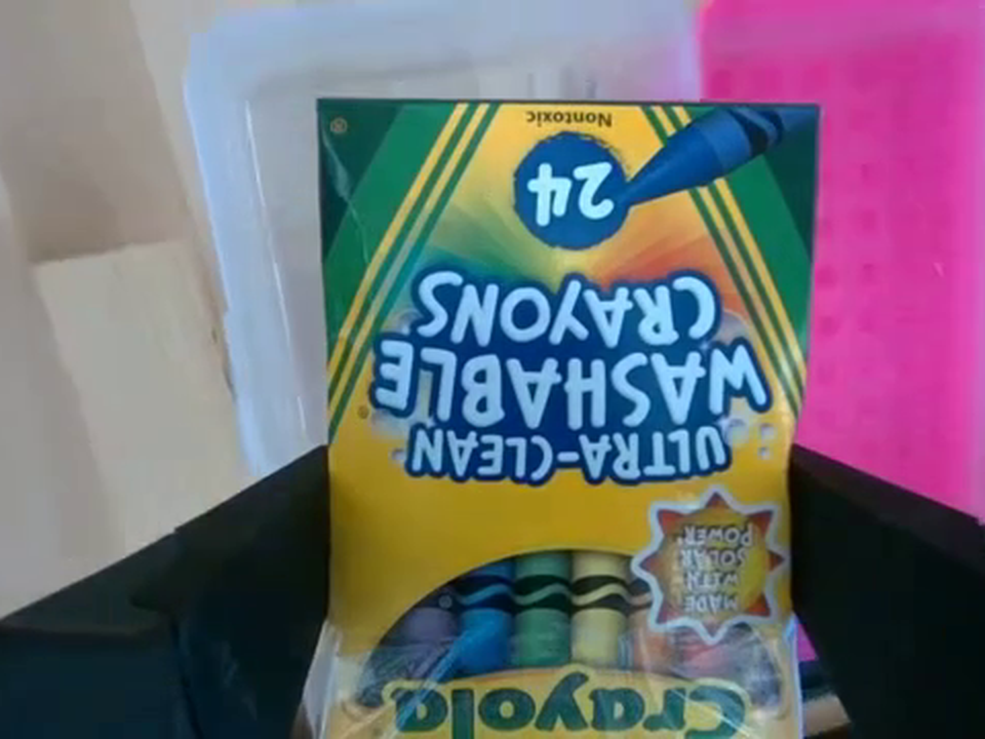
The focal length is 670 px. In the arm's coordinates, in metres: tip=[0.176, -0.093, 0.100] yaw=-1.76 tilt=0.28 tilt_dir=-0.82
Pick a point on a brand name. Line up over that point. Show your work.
Brand name: pixel (565, 709)
Spot straight below the gripper: (544, 483)
Error right in the picture ≈ -0.003 m
Error up in the picture ≈ -0.024 m
Picture right, in the arm's axes = (cos(yaw), sin(yaw)) = (cos(-1.76), sin(-1.76)) = (-0.188, -0.982)
Picture up, in the arm's axes = (-sin(yaw), cos(yaw)) = (0.982, -0.188)
Move = error right × picture right + error up × picture up = -0.003 × (-0.188, -0.982) + (-0.024) × (0.982, -0.188) = (-0.023, 0.007) m
Target = tip + move = (0.176, -0.093) + (-0.023, 0.007) = (0.153, -0.086) m
Length of the move = √((-0.023)² + 0.007²) = 0.024 m
Lined up to begin with (within 0.02 m)? 0.024 ≥ 0.02, so no
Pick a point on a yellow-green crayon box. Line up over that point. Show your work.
Yellow-green crayon box: pixel (561, 370)
Spot straight below the gripper: (544, 483)
Error right in the picture ≈ -0.003 m
Error up in the picture ≈ 0.022 m
Picture right, in the arm's axes = (cos(yaw), sin(yaw)) = (cos(-1.76), sin(-1.76)) = (-0.188, -0.982)
Picture up, in the arm's axes = (-sin(yaw), cos(yaw)) = (0.982, -0.188)
Move = error right × picture right + error up × picture up = -0.003 × (-0.188, -0.982) + 0.022 × (0.982, -0.188) = (0.022, -0.001) m
Target = tip + move = (0.176, -0.093) + (0.022, -0.001) = (0.198, -0.094) m
Length of the move = √(0.022² + (-0.001)²) = 0.022 m
Lined up to begin with (within 0.02 m)? 0.022 ≥ 0.02, so no
